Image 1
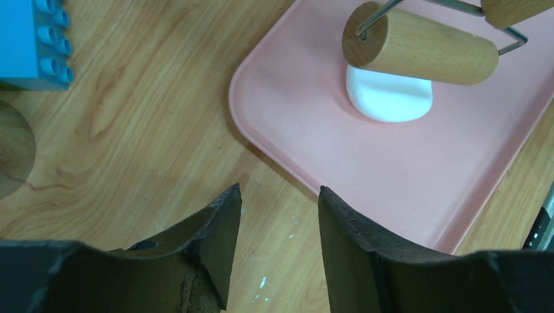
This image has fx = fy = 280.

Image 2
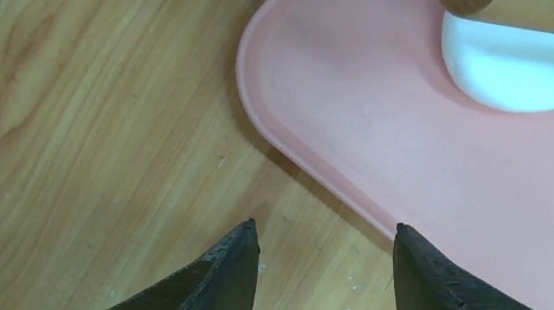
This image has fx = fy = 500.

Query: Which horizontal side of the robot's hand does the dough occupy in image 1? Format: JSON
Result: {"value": "right"}
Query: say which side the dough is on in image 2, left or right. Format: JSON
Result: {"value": "right"}
